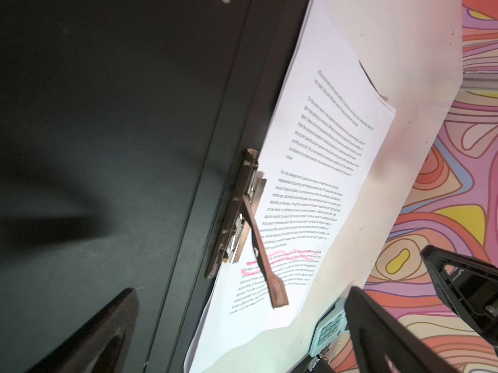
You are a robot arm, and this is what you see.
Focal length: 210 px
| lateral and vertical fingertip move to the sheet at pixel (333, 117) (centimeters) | 10 to the right, 5 up |
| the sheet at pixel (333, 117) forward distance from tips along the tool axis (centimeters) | 15 |
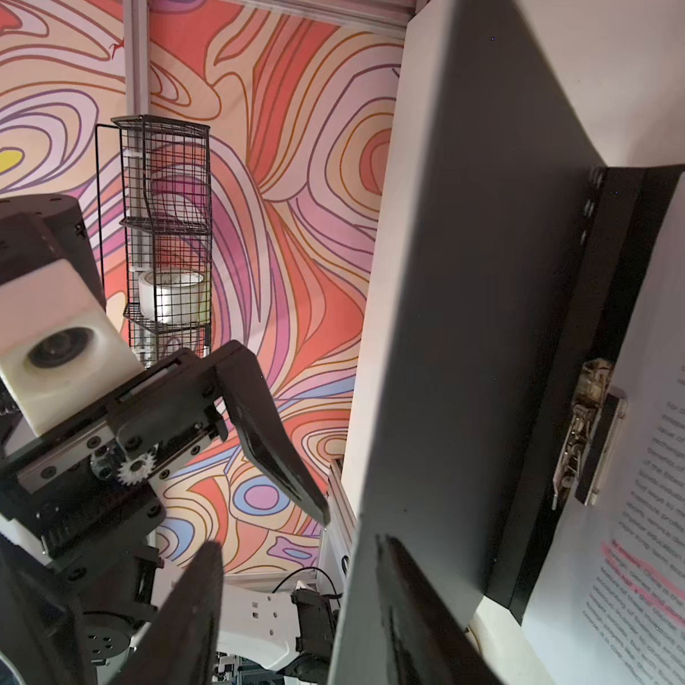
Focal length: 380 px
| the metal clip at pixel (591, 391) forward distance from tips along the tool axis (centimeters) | 14 |
